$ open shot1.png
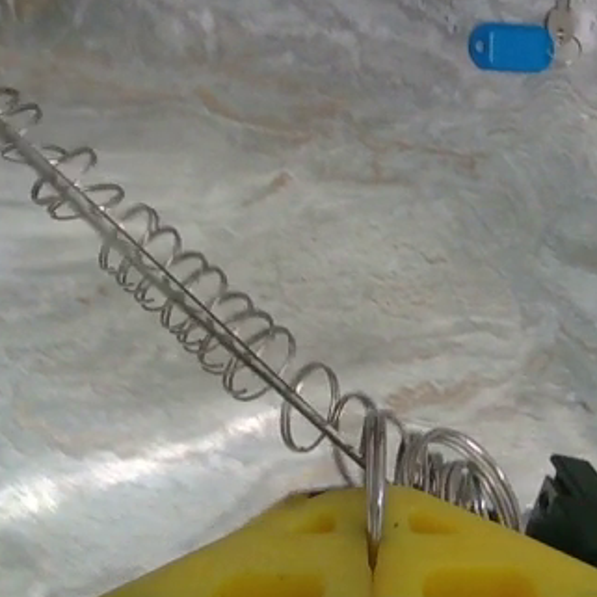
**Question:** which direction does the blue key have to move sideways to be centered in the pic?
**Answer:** left

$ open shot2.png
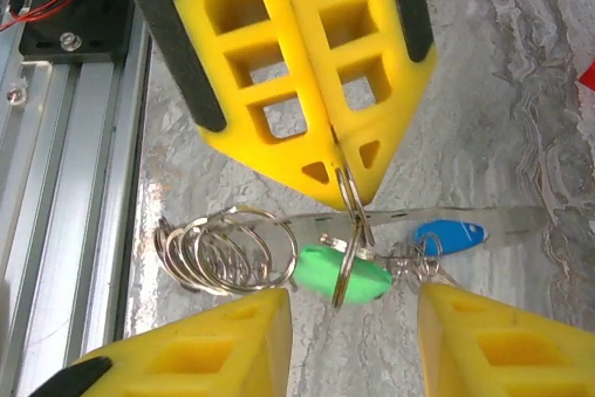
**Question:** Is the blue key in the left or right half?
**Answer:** right

